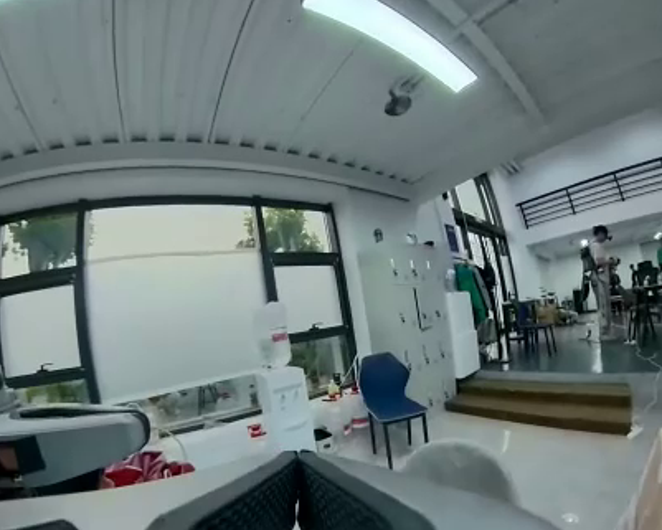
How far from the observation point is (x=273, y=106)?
194.0 centimetres

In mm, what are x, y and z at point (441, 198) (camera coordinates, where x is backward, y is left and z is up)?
(-3796, -1668, 1039)

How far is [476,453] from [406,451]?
63.02 inches

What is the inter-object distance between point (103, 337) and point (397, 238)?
271.9 centimetres

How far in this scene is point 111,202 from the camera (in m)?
1.813

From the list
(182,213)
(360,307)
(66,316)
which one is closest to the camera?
(66,316)

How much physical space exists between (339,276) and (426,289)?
927 mm

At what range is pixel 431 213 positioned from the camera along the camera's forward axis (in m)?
3.662

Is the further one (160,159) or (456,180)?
(456,180)

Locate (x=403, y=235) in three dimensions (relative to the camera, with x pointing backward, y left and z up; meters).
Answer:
(-2.715, -0.770, 0.328)

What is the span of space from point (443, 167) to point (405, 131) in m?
0.848

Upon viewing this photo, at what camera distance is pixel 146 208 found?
2012 mm

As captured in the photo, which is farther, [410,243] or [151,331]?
[410,243]

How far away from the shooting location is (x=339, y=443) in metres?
1.682

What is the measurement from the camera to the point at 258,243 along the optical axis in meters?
2.447

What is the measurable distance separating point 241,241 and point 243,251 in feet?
0.348

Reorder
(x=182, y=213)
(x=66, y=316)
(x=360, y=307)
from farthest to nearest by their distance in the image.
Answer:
(x=360, y=307) > (x=182, y=213) > (x=66, y=316)

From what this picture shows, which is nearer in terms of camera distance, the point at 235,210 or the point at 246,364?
the point at 246,364

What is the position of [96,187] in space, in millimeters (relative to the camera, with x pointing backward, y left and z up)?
(-1616, 1896, 772)

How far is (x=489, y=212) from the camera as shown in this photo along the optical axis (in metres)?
4.240

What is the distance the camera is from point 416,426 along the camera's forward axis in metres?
1.879

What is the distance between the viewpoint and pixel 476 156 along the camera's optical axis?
2732 millimetres

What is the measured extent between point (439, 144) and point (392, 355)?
7.950ft
